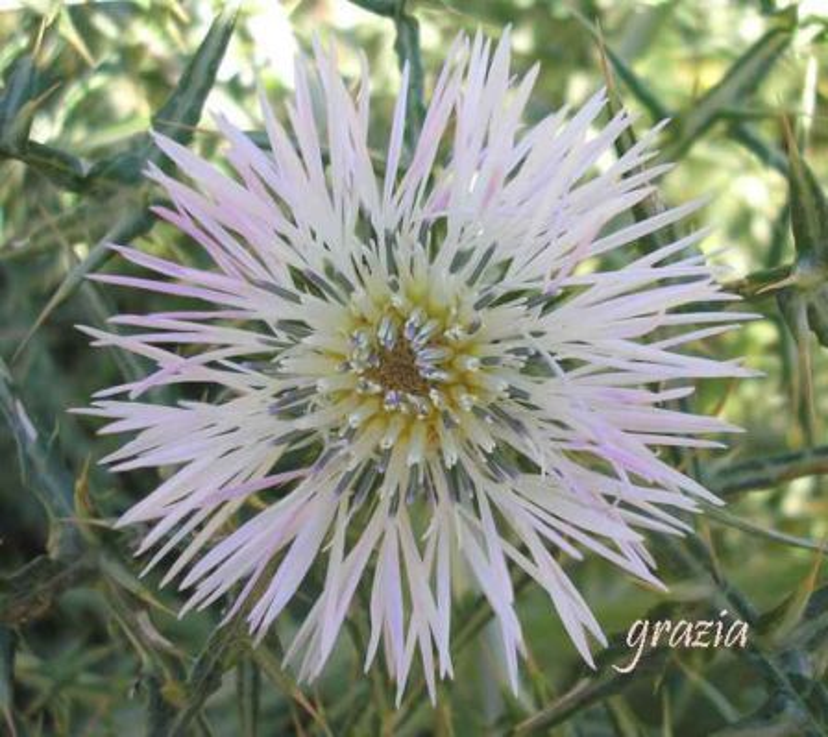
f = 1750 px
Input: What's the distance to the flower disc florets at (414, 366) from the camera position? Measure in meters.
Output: 0.140 m
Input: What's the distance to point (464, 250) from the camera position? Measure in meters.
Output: 0.138 m
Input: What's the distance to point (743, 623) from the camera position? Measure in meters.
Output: 0.145 m
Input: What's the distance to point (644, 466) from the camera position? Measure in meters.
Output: 0.131 m
